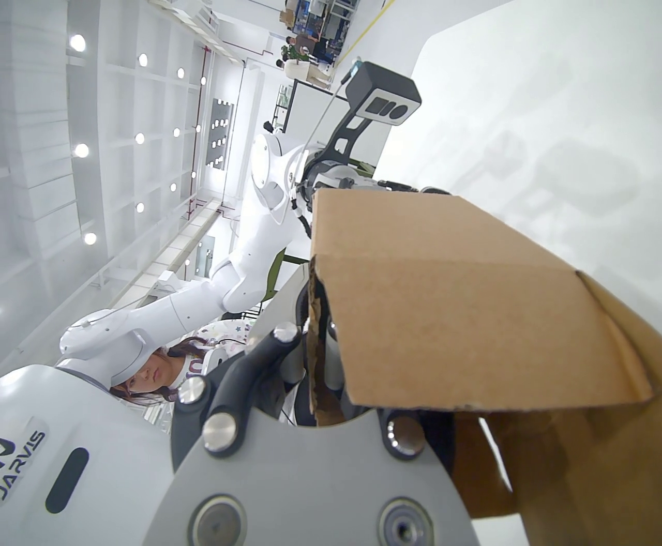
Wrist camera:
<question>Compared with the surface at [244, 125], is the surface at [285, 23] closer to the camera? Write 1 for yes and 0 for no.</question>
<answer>1</answer>
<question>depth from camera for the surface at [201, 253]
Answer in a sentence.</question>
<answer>I'd estimate 5.81 meters.</answer>
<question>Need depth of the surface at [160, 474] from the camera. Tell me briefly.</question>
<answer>0.31 meters, roughly.</answer>
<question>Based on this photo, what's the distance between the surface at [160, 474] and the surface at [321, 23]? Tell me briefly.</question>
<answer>Close to 5.21 meters.</answer>
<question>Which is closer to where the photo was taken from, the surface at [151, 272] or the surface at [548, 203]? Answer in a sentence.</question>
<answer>It looks like the surface at [548, 203] is nearer.</answer>
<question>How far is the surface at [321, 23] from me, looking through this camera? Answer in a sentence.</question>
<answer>Its depth is about 3.64 meters.</answer>
